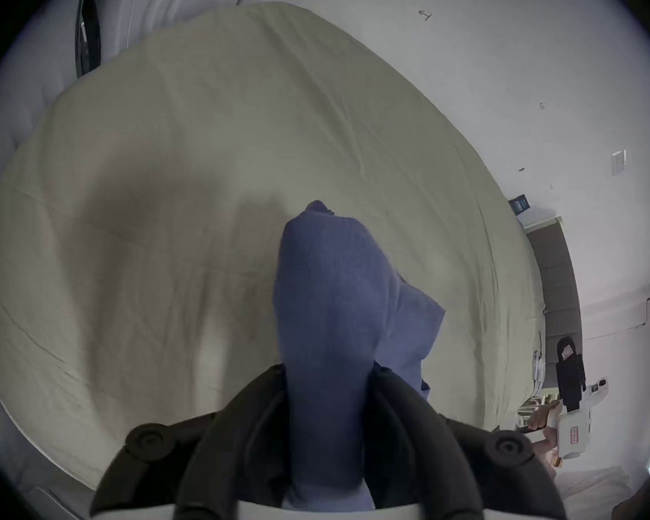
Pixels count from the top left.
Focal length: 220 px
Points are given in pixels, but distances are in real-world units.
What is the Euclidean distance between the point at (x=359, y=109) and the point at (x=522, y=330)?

about 831 millimetres

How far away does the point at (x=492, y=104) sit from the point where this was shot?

about 618 millimetres

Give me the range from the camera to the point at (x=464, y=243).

about 353 millimetres

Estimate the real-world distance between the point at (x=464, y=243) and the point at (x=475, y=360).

about 214 millimetres

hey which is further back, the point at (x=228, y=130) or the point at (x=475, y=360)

the point at (x=475, y=360)

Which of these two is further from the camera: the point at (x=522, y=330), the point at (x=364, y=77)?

the point at (x=522, y=330)

